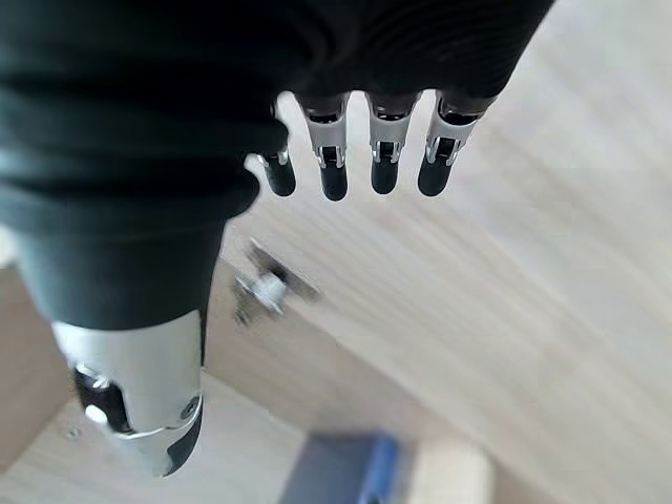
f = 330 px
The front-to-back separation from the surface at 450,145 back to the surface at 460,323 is 13.5 centimeters.
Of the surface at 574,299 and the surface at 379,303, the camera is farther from the surface at 379,303.
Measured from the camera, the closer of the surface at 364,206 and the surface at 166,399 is the surface at 166,399.
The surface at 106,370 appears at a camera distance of 6.2 centimeters.
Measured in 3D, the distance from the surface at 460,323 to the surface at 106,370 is 24.2 centimeters.
